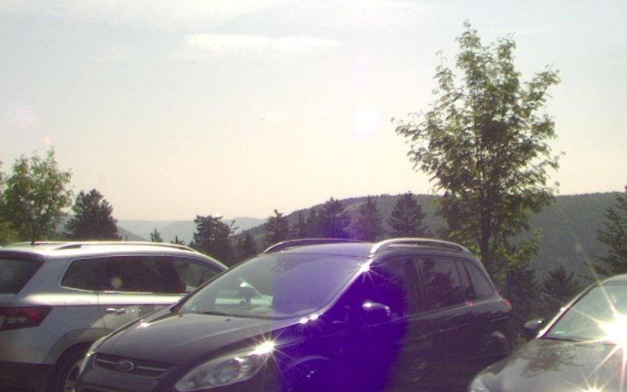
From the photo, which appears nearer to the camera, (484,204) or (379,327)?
(379,327)

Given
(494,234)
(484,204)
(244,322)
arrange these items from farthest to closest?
(494,234) > (484,204) > (244,322)

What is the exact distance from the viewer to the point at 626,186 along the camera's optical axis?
64.1ft

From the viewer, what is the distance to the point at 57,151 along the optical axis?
22201 millimetres

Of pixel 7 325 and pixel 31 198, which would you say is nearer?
pixel 7 325

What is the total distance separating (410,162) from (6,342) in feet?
17.9

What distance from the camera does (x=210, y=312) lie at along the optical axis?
17.5ft

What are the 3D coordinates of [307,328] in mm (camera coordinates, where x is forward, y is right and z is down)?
(4760, -33, 832)

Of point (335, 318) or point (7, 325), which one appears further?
point (7, 325)

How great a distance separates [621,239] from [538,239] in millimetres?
10689

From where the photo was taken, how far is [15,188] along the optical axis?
2181 cm

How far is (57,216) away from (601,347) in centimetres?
2080

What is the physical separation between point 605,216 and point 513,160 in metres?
11.9

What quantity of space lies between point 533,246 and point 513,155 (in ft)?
4.69

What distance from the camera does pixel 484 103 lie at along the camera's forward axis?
9.43m

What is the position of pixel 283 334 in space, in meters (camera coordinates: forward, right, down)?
(4.65, -0.18, 0.85)

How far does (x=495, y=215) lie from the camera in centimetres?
1031

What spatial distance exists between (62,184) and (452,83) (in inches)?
624

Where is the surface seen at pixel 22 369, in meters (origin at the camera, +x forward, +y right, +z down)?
(6.14, -2.40, 1.39)

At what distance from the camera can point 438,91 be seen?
10.3 m

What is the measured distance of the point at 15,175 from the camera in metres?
22.7

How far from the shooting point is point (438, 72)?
33.2 feet

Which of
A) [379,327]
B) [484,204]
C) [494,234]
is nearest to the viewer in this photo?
[379,327]
